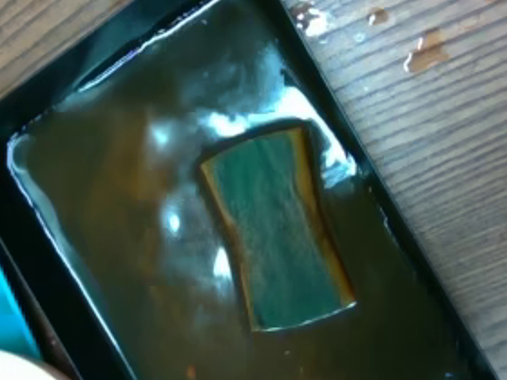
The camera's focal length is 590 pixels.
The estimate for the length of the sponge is 10.4 cm.
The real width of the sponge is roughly 4.8 cm.
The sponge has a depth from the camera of 31.6 cm.
